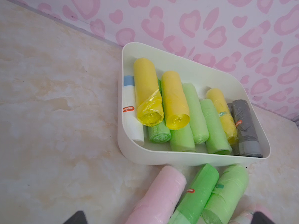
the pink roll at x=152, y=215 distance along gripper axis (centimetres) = 10.0
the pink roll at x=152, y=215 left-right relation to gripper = left
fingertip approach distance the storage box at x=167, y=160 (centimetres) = 17.9
